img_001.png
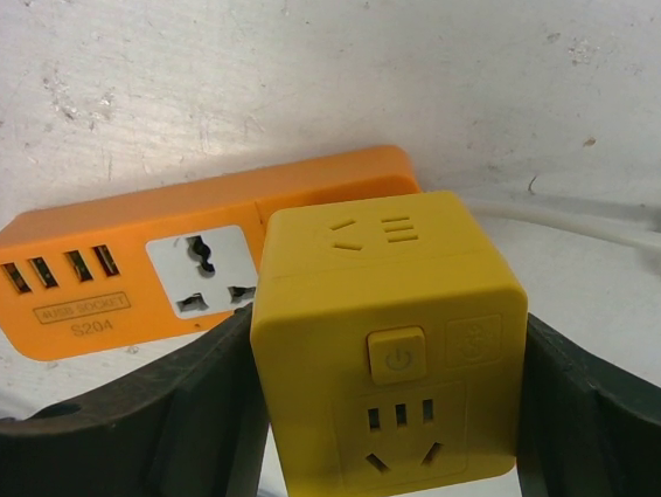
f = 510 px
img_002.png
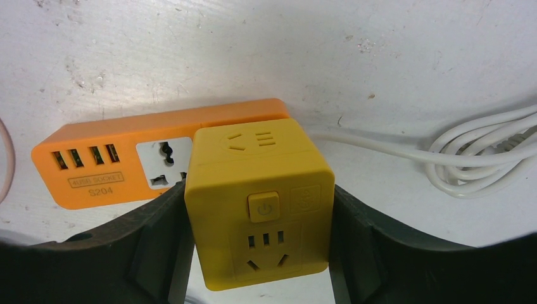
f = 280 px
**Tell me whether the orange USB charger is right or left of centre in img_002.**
left

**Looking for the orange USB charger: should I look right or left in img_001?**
left

